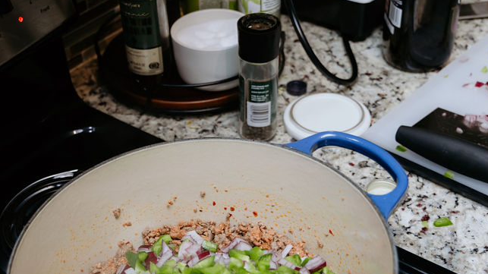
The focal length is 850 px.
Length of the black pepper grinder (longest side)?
15.1 cm.
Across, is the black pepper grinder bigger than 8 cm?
No.
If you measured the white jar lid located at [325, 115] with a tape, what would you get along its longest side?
11.3 cm.
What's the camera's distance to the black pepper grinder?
101.3 cm.
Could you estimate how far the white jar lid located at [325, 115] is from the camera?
109.2 cm.
